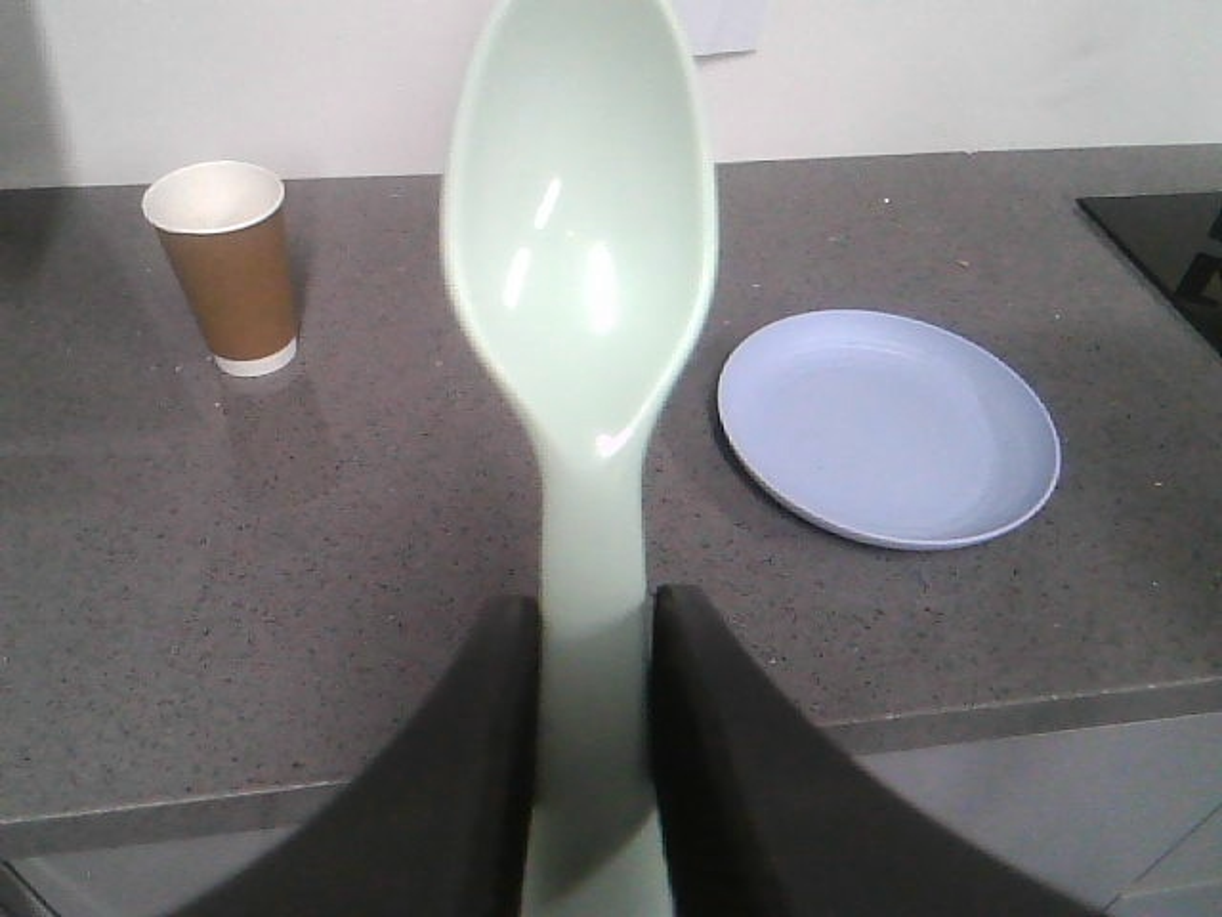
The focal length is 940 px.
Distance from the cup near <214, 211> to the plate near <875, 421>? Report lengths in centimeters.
48.1 cm
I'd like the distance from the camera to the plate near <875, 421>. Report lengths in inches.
26.1 in
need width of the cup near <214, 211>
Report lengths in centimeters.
7.4 cm
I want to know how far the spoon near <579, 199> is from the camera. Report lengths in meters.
0.150 m
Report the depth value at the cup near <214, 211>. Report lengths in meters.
0.649 m
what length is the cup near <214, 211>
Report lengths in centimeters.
14.6 cm
